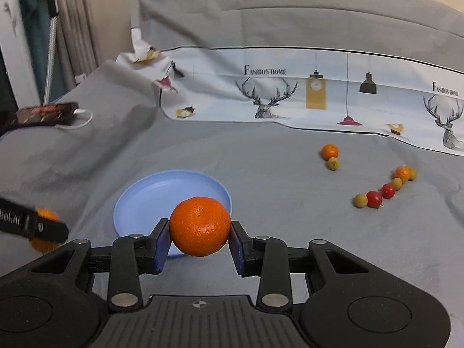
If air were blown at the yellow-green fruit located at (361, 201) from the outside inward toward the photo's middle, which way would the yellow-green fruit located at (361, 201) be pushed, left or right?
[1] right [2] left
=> 2
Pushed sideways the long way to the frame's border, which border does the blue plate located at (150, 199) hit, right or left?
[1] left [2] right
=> 2
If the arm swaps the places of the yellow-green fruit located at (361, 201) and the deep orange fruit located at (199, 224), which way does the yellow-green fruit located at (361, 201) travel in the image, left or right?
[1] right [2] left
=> 2
